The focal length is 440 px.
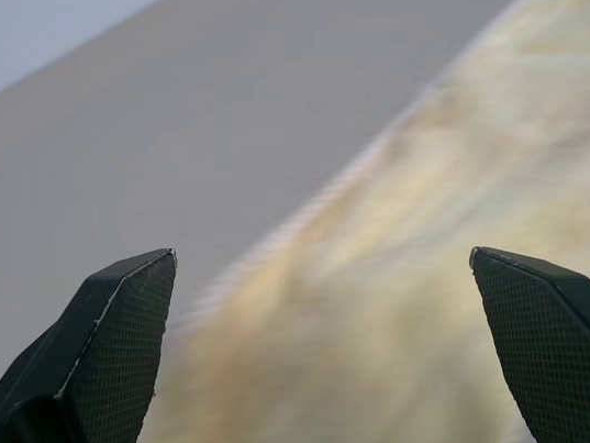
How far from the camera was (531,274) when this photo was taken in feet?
0.268

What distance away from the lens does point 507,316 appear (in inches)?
3.60

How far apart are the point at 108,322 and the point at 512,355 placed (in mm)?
78

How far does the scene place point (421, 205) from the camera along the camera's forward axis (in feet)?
0.646

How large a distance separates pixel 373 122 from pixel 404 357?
14.8 centimetres

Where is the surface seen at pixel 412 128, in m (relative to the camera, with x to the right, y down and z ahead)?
(0.064, -0.051, 0.239)

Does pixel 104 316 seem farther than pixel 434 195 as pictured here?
No

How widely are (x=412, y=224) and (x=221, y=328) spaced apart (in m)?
0.093

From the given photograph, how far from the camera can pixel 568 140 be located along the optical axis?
20.6cm

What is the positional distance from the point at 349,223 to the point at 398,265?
34mm

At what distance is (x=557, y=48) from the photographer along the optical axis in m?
0.261

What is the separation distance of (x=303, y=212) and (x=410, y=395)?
10.2 cm

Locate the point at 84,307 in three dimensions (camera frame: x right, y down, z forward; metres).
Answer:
(-0.034, 0.014, 0.069)

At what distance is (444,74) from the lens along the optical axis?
0.882ft

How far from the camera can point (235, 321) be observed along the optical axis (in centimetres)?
18.0

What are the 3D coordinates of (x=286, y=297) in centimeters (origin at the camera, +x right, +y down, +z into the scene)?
(-0.4, 3.2, 18.1)

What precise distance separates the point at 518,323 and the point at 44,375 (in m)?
0.084

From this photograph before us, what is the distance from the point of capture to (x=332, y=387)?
5.80 inches

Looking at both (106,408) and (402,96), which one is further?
(402,96)

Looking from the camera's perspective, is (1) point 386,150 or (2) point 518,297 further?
(1) point 386,150

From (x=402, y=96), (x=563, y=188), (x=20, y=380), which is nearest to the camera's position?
(x=20, y=380)

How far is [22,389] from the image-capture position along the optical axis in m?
0.057

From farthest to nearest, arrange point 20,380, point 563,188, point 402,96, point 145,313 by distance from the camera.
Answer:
point 402,96
point 563,188
point 145,313
point 20,380
